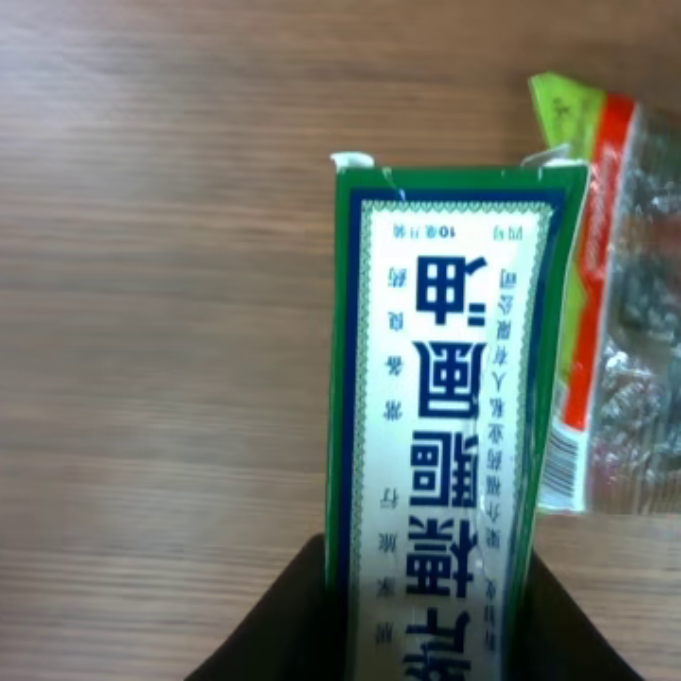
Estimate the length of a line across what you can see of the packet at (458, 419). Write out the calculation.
Real size ≈ 2.7 cm
Endpoints: (331, 417), (546, 422)
Size in the image = √((546 − 331)² + (422 − 417)²) = 215 px
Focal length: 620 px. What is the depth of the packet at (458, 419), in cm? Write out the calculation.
Distance from the camera = focal length × real size ÷ size in the image = 620 × 2.7 ÷ 215 = 7.8 cm
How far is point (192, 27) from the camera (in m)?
0.18
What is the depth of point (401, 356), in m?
0.08
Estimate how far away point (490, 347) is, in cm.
7.5
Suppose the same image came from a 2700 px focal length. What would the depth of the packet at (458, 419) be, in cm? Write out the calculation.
Distance from the camera = focal length × real size ÷ size in the image = 2700 × 2.7 ÷ 215 = 33.9 cm
